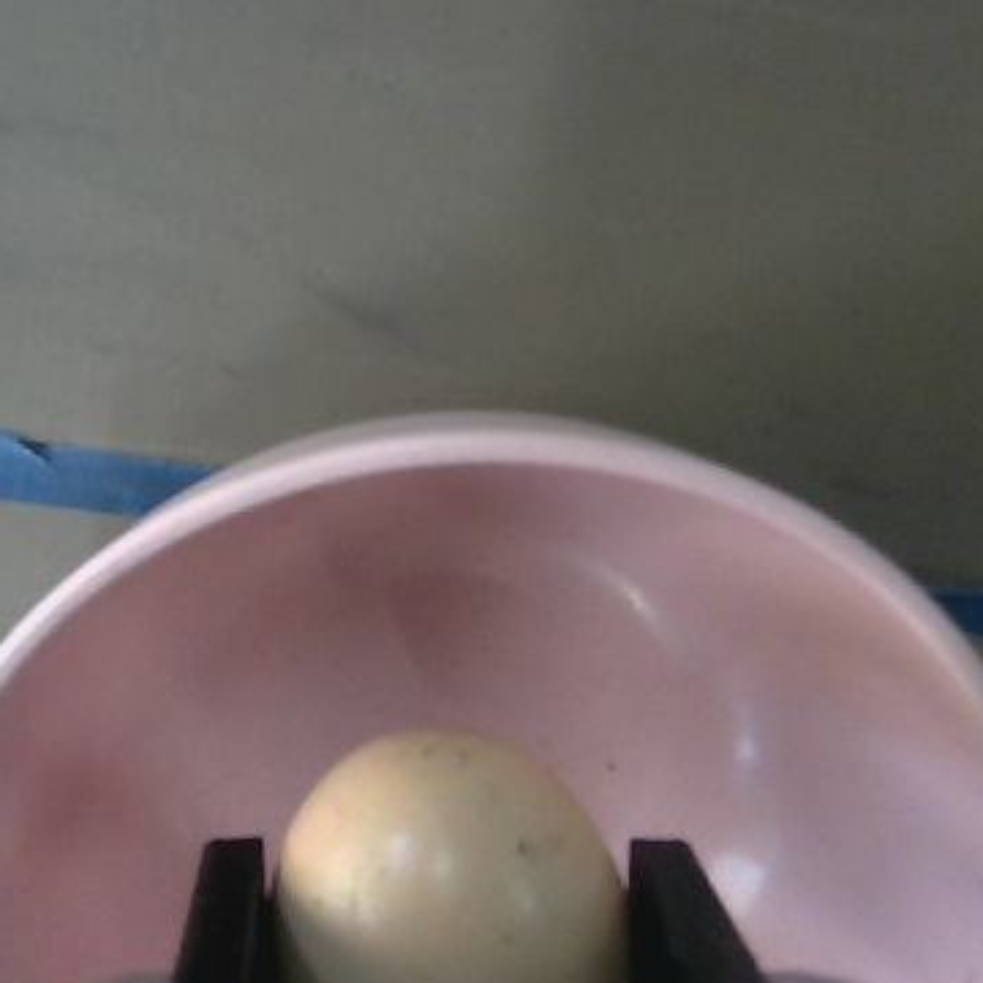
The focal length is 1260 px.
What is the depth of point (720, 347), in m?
0.170
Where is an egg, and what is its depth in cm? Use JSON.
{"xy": [450, 894], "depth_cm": 13.4}
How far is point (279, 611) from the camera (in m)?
0.172
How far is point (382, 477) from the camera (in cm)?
16.4
